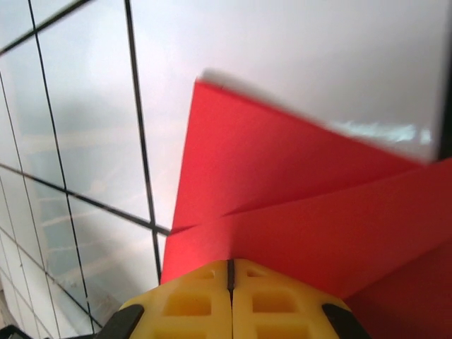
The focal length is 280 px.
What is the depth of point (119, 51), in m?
0.11
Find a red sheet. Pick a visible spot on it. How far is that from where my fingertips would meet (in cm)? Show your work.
Where the fingertips would meet: pixel (231, 275), depth: about 9.3 cm
Red sheet: pixel (289, 195), depth: about 7.2 cm
Ahead = object depth - fingertip depth = 7.2 - 9.3 = -2.1 cm
Right of the fingertips: about 1.4 cm
Down from the fingertips: about -2.8 cm
Straight-line distance = sqrt(ahead^2 + right^2 + down^2) = sqrt((-2.1)^2 + 1.4^2 + (-2.8)^2) = 3.8 cm
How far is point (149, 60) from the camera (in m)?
0.10
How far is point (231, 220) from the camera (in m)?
0.09
